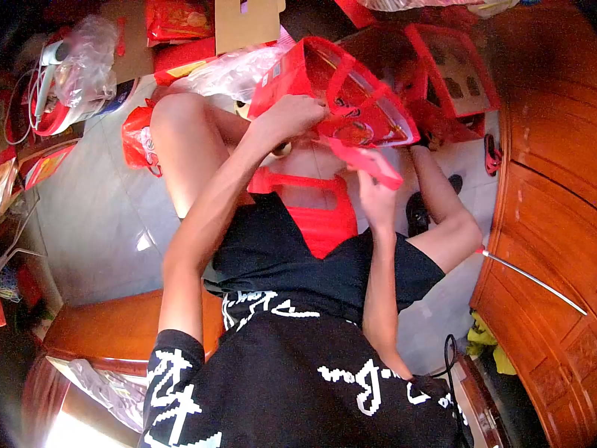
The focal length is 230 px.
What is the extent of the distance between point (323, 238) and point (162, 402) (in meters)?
0.508

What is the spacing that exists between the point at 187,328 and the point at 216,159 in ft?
0.797

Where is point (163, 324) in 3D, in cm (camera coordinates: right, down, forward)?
(-17.3, 12.5, 23.5)

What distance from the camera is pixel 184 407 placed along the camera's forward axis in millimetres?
138

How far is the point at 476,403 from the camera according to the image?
9.563 feet

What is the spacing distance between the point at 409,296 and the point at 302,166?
568mm

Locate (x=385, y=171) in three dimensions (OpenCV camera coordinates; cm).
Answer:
(14.7, -9.0, 36.7)

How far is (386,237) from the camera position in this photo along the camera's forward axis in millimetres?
374

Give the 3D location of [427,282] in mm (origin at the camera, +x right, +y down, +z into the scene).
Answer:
(320, 144, 495)

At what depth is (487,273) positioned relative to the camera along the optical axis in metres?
1.235

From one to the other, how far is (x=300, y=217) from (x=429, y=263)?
0.348 meters

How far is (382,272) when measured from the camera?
0.386 m

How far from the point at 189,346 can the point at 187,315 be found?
0.137 ft

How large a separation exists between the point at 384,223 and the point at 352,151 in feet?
0.444

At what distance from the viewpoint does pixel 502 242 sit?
41.38 inches

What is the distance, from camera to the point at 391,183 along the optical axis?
36.3cm

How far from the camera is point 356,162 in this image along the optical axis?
0.377 m

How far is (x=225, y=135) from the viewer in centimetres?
38.7
